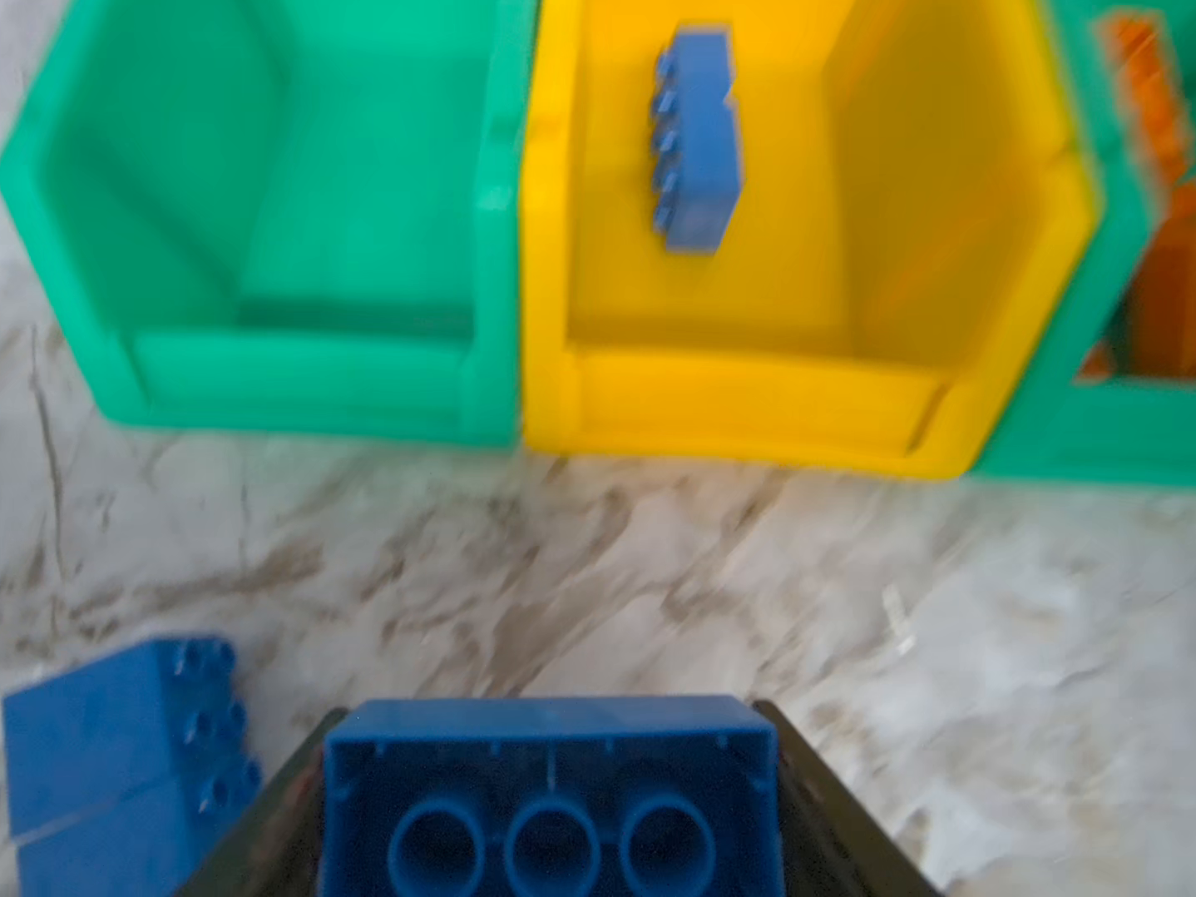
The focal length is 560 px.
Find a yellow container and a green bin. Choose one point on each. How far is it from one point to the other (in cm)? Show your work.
Yellow container: pixel (834, 344), depth ≈ 18.9 cm
Green bin: pixel (263, 156), depth ≈ 20.5 cm
Offset in the image plane ≈ 21.3 cm
Depth offset = 20.5 - 18.9 = 1.6 cm
Total distance = √(offset in the image plane² + depth offset²) = √(21.3² + 1.6²) = 21.4 cm
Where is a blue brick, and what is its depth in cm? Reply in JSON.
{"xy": [695, 139], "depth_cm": 17.6}
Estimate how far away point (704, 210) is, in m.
0.183
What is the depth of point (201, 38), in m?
0.173
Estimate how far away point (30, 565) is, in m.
0.168
